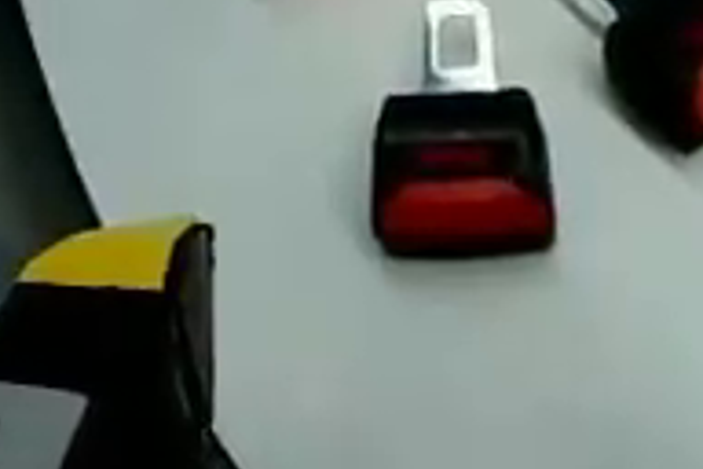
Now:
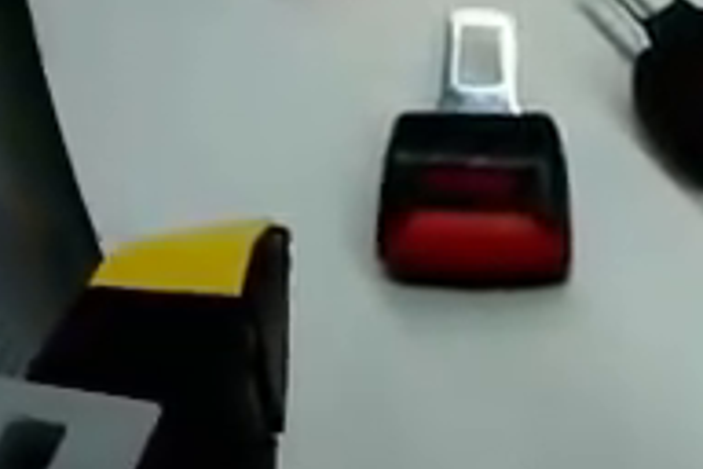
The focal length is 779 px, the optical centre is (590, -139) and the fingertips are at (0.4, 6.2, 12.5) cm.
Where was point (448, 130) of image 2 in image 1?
[431, 109]
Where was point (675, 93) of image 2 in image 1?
[644, 62]
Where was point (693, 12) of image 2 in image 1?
out of view
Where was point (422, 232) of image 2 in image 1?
[412, 206]
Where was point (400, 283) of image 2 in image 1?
[394, 255]
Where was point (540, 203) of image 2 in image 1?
[521, 172]
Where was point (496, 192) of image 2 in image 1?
[478, 164]
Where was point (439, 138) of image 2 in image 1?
[423, 118]
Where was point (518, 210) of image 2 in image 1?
[500, 180]
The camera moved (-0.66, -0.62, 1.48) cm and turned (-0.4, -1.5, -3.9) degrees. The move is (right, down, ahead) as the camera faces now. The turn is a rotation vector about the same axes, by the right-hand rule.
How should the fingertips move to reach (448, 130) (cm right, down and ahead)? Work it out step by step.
Match in image 1: (431, 109)
Lens distortion: significant, but it mostly cancels in the depth
Without the rotation = (431, 109) rotated by (0.4, 1.5, 3.9) degrees = (436, 91)
Parallax in y = 91 - 130 = -39 px
Pixels from centre = 91 - (-139) = 230 px
Depth = (focal length · move down - pixels from centre · move ahead) / parallax = (779 · (-0.62) - 230 · 1.48) / (-39) = (-482.98 - 340.4) / (-39) = -823.38 / (-39) = 21.1 cm
Right of the camera ≈ -4.1 cm
Down from the camera ≈ 7.7 cm
Offset = (right, down, depth) - fingertips = (-4.1, 7.7, 21.1) - (0.4, 6.2, 12.5) = (-4.5, 1.5, 8.6) cm
Would the fingertips close on that exact spot? no
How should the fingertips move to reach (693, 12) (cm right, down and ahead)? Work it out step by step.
Match in image 1: out of view, so can't triangulate
Depth ≈ 24.9 cm
Right of the camera = (x - centre x) · depth / focal length = (693 - 590) · 24.9 / 779 = 3.3 cm
Down from the camera = (y - centre y) · depth / focal length = (12 - (-139)) · 24.9 / 779 = 4.8 cm
Offset = (right, down, depth) - fingertips = (3.3, 4.8, 24.9) - (0.4, 6.2, 12.5) = (2.9, -1.4, 12.4) cm
Would the fingertips close on that exact spot? no
